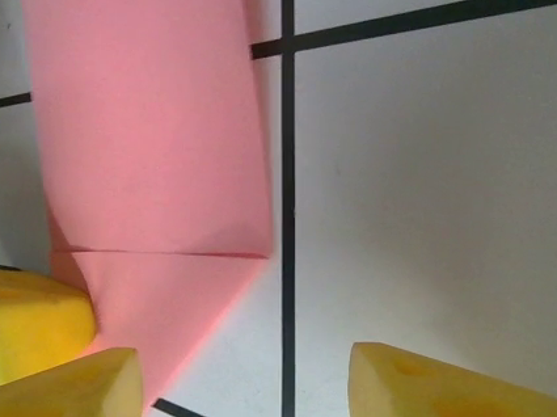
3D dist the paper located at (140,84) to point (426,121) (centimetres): 8.9
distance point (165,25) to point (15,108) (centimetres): 9.5
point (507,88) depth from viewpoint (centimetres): 9.6
